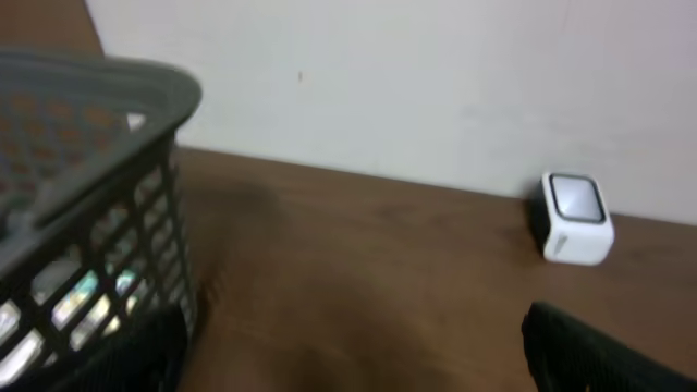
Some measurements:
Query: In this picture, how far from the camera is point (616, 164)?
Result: 563 millimeters
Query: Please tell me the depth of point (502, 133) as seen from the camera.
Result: 562 millimeters
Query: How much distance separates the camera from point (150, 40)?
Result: 567 millimeters
